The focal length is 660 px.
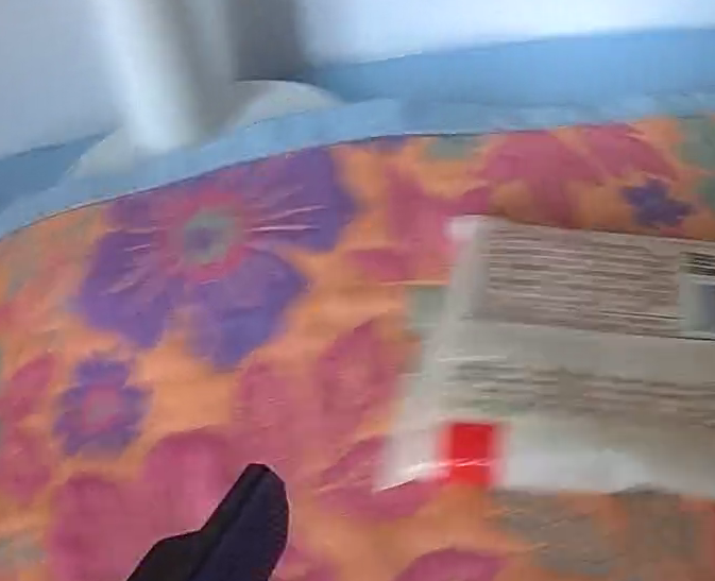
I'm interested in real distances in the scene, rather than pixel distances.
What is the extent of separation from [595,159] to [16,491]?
26.4 cm

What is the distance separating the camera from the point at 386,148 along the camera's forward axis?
0.868 feet

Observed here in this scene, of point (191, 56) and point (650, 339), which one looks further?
point (191, 56)

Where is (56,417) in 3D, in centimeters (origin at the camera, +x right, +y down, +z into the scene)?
(-11.2, 4.4, 21.9)

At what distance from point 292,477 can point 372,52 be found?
0.261 m

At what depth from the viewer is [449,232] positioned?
243 millimetres

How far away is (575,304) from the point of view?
18.9 cm

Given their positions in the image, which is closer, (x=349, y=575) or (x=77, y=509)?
(x=349, y=575)

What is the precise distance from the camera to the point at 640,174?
254mm

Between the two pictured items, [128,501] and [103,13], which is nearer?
[128,501]

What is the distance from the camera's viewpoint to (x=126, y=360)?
22.5 cm

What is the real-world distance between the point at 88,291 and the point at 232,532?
0.577ft

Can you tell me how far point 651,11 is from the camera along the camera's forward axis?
1.169ft

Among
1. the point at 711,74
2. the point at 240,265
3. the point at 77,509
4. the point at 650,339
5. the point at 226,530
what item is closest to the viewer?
the point at 226,530

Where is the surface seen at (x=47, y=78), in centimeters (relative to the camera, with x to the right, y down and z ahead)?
(-18.9, -12.1, 34.3)

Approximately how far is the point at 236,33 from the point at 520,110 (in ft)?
0.545

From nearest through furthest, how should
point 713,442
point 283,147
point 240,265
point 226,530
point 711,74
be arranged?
1. point 226,530
2. point 713,442
3. point 240,265
4. point 283,147
5. point 711,74

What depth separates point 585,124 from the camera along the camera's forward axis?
28.0cm

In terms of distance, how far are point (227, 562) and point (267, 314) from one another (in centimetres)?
14.0

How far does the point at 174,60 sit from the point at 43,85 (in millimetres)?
131

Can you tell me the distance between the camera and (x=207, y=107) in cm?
29.8

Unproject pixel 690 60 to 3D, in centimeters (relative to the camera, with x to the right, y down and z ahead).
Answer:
(19.0, -13.9, 33.4)

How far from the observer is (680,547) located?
15.5cm
